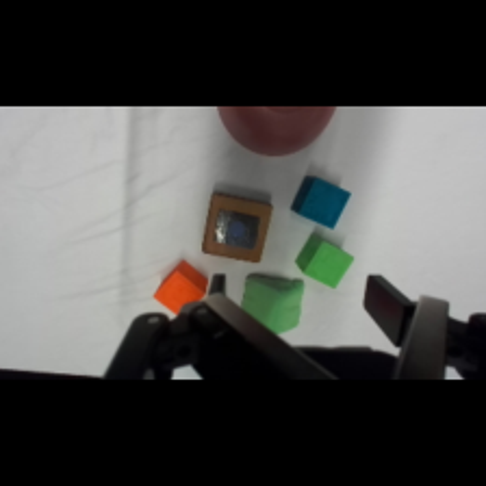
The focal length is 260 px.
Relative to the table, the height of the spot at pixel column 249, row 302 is 2.3 cm.
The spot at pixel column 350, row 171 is 0.0 cm above the table.
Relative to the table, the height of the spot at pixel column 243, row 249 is 3.7 cm.
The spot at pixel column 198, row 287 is 4.5 cm above the table.
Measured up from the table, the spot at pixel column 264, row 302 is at 3.5 cm.
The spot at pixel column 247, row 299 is 2.1 cm above the table.
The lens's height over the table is 40.8 cm.
